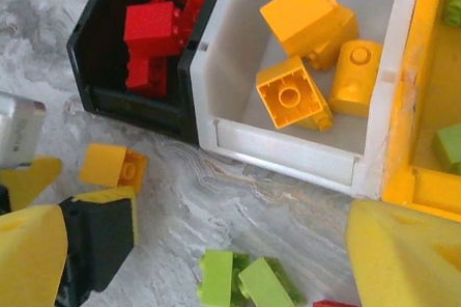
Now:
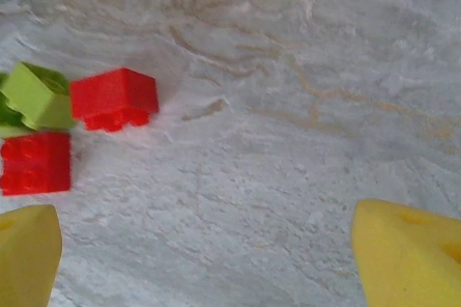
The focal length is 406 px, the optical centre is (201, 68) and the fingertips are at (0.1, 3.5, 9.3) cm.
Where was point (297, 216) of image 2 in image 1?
out of view
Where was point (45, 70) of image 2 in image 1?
[272, 261]
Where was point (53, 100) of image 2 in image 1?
out of view
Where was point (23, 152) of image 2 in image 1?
out of view
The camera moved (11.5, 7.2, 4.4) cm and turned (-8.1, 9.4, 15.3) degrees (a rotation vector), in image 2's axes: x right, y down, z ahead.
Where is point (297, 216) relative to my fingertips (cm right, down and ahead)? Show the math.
Same point in image 1: out of view, so can't triangulate
Estimated depth ≈ 17.6 cm
Right of the camera = (x − centre x) × depth / focal length = (297 − 201) × 17.6 / 406 = 4.2 cm
Down from the camera = (y − centre y) × depth / focal length = (216 − 68) × 17.6 / 406 = 6.4 cm
Offset = (right, down, depth) − fingertips = (4.2, 6.4, 17.6) − (0.1, 3.5, 9.3) = (4.1, 2.9, 8.3) cm
Would closing now pinch that exact spot? no
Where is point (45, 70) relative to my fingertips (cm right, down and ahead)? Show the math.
Same point in image 1: (272, 261)
Lens distortion: small
Without the rotation = (272, 261) rotated by (8.1, -9.4, -15.3) degrees = (241, 177)
Disparity in x = 241 − 45 = 196 px
Pixels from centre = 241 − 201 = 40 px
Depth = (focal length × move right − pixels from centre × move ahead) / disparity = (406 × 11.5 − 40 × 4.4) / 196 = (4669 − 176) / 196 = 4493 / 196 = 22.9 cm
Right of the camera = (x − centre x) × depth / focal length = (45 − 201) × 22.9 / 406 = -8.8 cm
Down from the camera = (y − centre y) × depth / focal length = (70 − 68) × 22.9 / 406 = 0.1 cm
Offset = (right, down, depth) − fingertips = (-8.8, 0.1, 22.9) − (0.1, 3.5, 9.3) = (-8.9, -3.4, 13.6) cm
Would closing now pinch that exact spot? no
